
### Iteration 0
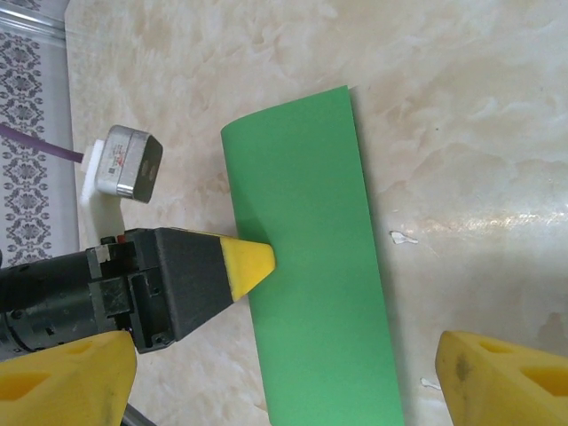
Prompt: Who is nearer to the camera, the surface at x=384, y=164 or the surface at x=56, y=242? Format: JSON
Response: {"result": "surface at x=384, y=164"}

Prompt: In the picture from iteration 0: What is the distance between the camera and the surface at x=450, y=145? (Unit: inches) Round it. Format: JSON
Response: {"result_in": 7}


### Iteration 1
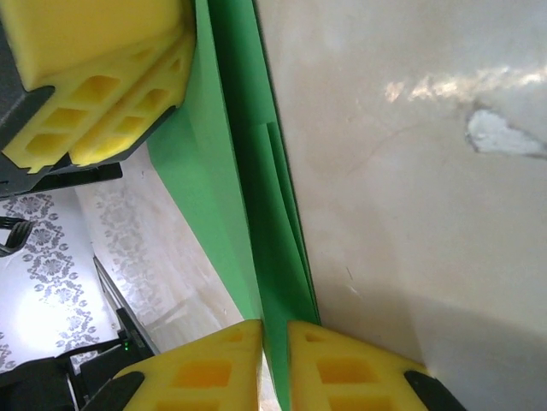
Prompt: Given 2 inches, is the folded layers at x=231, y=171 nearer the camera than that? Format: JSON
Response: {"result": false}

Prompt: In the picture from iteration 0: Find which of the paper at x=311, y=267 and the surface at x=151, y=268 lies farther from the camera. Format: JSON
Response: {"result": "paper at x=311, y=267"}

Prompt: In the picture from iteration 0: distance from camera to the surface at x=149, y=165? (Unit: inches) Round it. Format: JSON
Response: {"result_in": 9}

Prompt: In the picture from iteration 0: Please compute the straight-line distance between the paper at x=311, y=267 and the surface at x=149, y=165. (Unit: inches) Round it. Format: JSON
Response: {"result_in": 5}

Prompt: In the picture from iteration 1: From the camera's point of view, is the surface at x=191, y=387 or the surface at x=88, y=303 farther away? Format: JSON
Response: {"result": "surface at x=88, y=303"}

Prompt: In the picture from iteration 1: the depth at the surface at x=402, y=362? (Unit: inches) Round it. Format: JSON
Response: {"result_in": 3}

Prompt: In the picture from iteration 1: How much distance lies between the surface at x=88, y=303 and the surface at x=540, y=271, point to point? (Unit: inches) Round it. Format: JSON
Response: {"result_in": 29}

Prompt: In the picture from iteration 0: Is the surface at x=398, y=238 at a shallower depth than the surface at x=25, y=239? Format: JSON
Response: {"result": true}

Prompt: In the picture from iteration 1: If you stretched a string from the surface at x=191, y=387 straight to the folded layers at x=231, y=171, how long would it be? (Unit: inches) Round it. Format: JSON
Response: {"result_in": 2}

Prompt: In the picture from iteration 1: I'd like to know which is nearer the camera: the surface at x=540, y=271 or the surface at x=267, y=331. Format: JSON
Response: {"result": "surface at x=540, y=271"}

